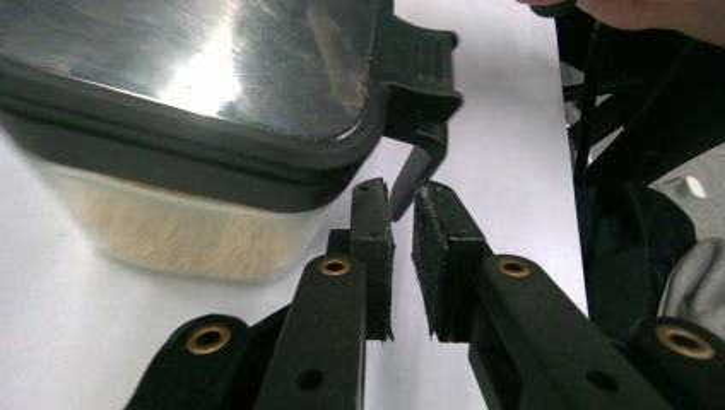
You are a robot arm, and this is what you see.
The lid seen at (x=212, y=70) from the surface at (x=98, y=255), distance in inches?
about 3.7 inches
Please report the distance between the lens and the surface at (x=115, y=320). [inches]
about 4.7 inches
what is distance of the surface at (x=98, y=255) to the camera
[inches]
about 5.0 inches
